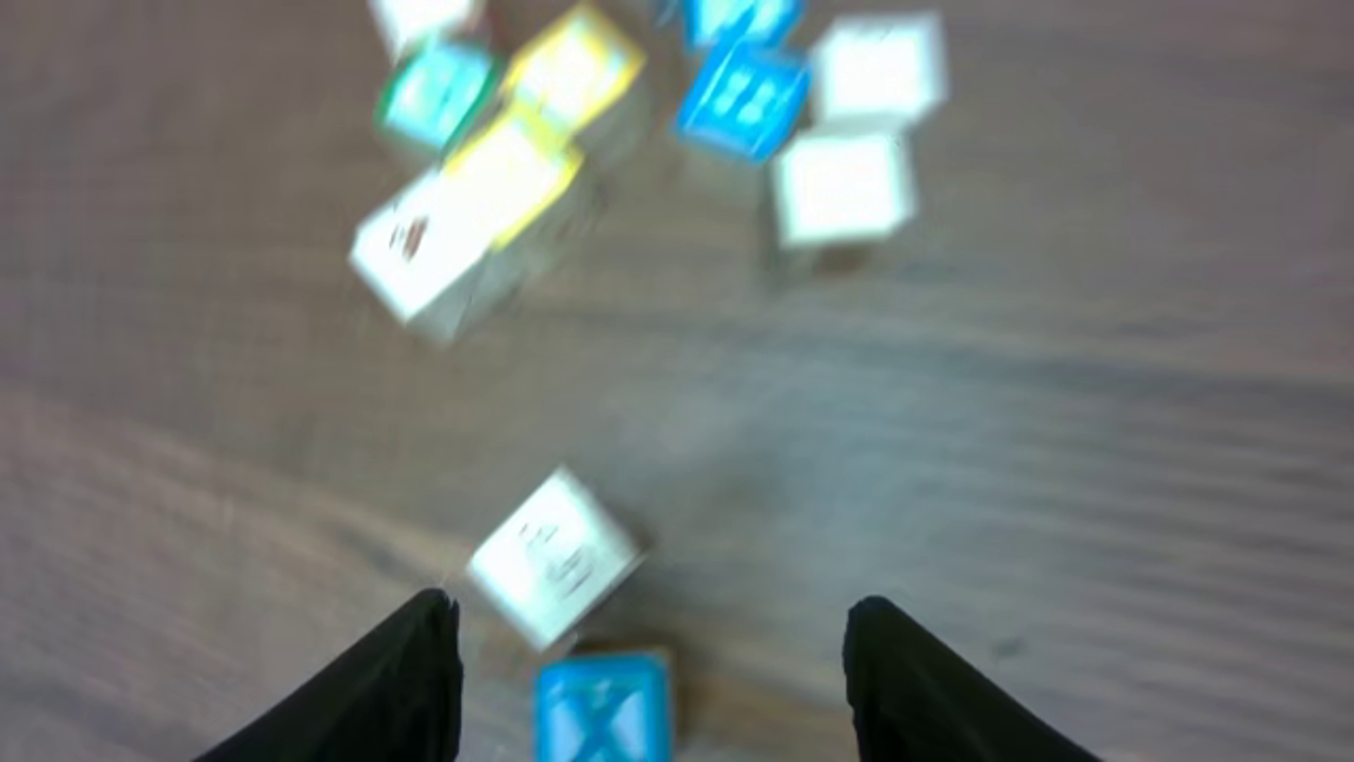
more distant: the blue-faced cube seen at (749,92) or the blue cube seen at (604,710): blue-faced cube
